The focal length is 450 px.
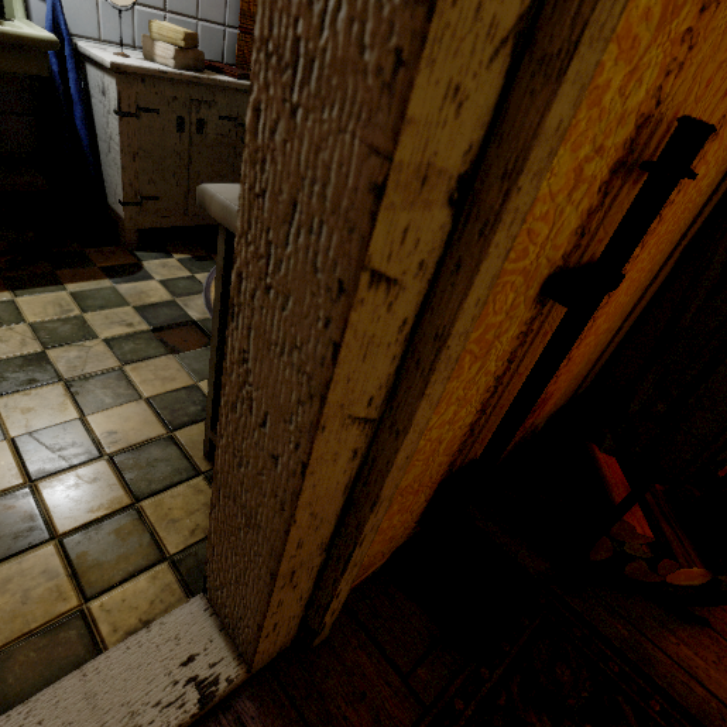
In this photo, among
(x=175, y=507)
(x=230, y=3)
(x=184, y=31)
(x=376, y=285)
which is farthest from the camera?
(x=230, y=3)

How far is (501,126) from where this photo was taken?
0.46 metres

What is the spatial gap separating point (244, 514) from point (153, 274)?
76.4 inches

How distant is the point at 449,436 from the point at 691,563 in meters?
0.98

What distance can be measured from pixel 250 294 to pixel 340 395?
19 cm

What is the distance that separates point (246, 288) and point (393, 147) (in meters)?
0.29

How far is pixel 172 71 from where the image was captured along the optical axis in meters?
2.14

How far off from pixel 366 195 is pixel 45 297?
6.87 feet

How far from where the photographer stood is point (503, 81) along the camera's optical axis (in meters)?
0.43

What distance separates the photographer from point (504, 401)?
1185 millimetres

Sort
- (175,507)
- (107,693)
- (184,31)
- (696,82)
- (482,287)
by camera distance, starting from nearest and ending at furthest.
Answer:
1. (482,287)
2. (696,82)
3. (107,693)
4. (175,507)
5. (184,31)

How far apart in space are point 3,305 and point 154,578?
4.75ft

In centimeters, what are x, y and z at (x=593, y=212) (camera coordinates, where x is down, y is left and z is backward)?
(-26, -40, -83)

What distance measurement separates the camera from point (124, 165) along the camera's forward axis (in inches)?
88.3

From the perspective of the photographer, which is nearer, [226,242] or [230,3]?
[226,242]

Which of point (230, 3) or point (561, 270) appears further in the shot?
point (230, 3)

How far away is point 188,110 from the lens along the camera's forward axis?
2.32 metres

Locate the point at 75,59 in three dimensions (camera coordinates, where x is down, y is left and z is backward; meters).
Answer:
(-1.48, 1.41, -2.16)

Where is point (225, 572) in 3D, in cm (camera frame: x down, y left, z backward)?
(45, 30, -94)

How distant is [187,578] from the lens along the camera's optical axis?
115 centimetres

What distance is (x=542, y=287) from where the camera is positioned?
34.0 inches

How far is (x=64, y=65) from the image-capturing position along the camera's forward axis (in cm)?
218

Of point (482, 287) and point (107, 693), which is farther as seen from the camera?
point (107, 693)
